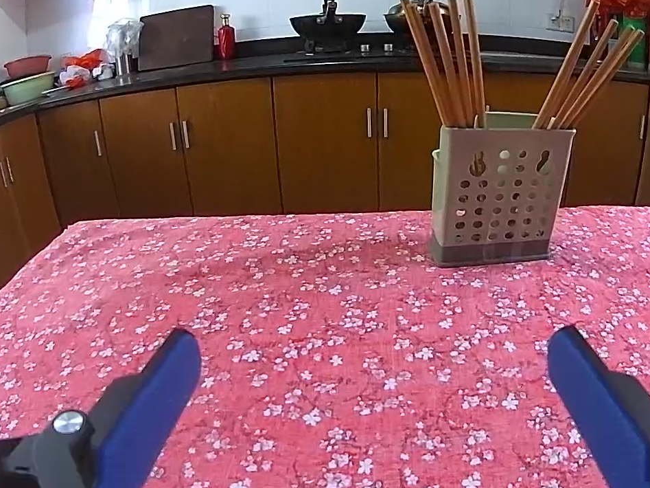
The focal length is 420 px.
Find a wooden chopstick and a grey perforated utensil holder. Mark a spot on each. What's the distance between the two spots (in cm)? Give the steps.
Wooden chopstick: pixel (555, 95), depth ≈ 33.4 cm
Grey perforated utensil holder: pixel (498, 181), depth ≈ 38.3 cm
Difference in the image plane ≈ 8.4 cm
Depth difference = 38.3 - 33.4 = 4.9 cm
Straight-line distance = √(difference in the image plane² + depth difference²) = √(8.4² + 4.9²) = 9.7 cm
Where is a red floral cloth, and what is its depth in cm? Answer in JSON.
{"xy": [376, 470], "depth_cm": 20.5}
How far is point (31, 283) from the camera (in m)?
0.350
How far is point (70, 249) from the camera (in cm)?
42.7
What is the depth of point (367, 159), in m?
1.548
